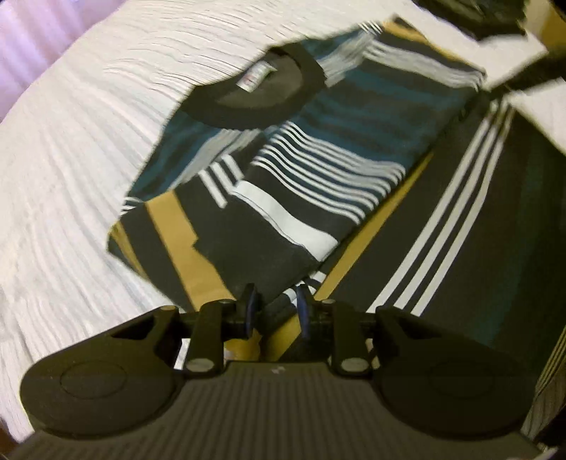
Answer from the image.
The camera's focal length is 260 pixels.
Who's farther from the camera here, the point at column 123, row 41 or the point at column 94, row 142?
The point at column 123, row 41.

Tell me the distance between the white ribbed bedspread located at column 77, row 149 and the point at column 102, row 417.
35.4 centimetres.

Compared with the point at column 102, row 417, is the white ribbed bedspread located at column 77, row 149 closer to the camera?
No.

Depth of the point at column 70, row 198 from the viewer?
22.9 centimetres.

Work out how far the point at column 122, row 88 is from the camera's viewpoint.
28.3 centimetres.

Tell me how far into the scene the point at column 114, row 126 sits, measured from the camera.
25.4 centimetres.

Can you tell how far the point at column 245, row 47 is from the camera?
26.8 centimetres.

